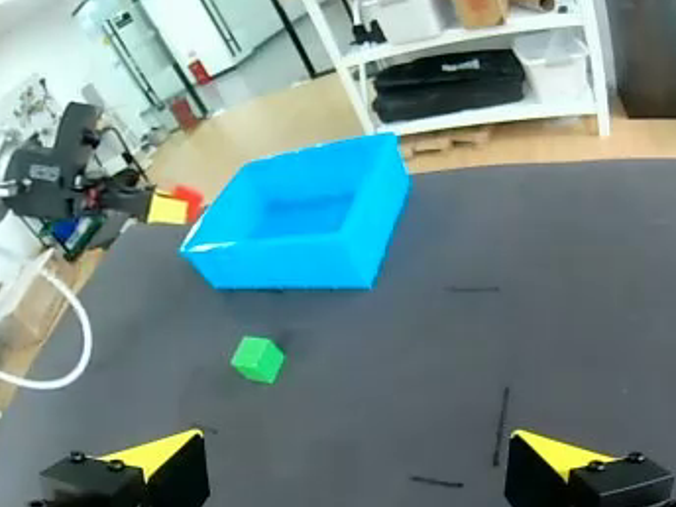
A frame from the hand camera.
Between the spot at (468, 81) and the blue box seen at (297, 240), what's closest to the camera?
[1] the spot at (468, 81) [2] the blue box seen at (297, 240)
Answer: [2]
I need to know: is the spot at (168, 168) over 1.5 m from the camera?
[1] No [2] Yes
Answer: [2]
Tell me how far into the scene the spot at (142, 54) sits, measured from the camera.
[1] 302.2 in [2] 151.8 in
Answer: [2]
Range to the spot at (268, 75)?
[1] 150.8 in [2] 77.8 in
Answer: [1]
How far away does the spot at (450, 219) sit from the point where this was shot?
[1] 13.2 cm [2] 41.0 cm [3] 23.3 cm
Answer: [2]
